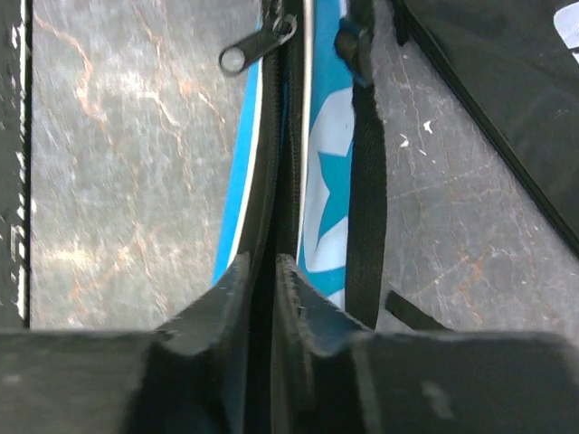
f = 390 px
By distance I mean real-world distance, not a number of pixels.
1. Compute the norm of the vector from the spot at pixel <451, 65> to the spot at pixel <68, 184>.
0.345 metres
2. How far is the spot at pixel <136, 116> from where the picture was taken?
0.335 metres
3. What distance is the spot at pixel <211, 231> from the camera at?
0.345 metres
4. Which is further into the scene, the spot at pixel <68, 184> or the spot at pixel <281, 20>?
The spot at pixel <68, 184>
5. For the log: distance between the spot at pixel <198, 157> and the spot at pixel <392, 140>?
0.171 metres
